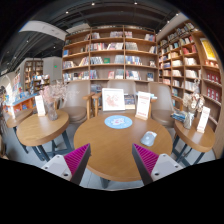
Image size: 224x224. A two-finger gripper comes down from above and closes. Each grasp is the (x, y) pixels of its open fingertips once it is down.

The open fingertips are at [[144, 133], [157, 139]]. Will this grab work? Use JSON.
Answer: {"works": true}

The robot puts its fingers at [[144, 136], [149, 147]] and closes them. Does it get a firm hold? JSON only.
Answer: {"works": false, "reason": "finger_hits_object"}

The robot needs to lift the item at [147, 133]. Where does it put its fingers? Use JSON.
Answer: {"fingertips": [[143, 134], [156, 140]]}

